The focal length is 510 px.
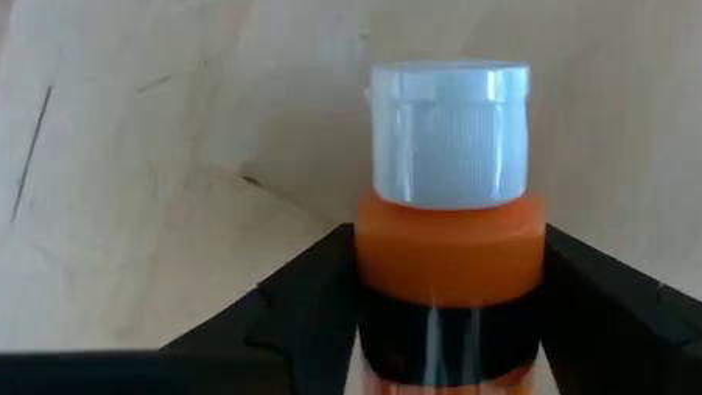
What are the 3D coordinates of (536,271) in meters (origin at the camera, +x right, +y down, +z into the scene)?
(0.031, 0.012, 0.084)

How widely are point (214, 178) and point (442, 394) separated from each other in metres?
0.06

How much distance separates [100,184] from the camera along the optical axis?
0.12 m

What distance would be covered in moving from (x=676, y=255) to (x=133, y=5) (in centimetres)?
12.1

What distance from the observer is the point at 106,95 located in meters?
0.11

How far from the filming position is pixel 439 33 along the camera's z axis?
3.70 inches

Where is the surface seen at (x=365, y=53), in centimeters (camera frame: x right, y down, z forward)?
(0.3, -2.8, 9.7)

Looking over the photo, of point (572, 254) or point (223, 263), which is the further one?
point (223, 263)

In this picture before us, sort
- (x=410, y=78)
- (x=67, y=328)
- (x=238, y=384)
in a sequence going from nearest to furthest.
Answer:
(x=238, y=384), (x=410, y=78), (x=67, y=328)

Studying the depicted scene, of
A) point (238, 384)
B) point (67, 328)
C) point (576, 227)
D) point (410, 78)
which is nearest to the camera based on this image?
point (238, 384)

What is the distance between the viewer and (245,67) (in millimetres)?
102

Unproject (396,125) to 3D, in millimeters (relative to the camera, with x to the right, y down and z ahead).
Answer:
(7, -12, 81)

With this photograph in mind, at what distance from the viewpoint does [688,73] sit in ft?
0.29

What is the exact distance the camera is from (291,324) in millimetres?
68

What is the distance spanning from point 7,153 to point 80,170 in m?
0.02

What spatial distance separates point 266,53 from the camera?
10.1cm

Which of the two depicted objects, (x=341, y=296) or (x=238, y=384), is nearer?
(x=238, y=384)

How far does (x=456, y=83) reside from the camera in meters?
0.08

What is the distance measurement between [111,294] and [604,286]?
10.5 cm

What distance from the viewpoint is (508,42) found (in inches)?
3.64

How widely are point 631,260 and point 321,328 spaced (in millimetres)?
67

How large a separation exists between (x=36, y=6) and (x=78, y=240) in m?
0.05

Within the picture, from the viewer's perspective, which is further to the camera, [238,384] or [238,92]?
[238,92]
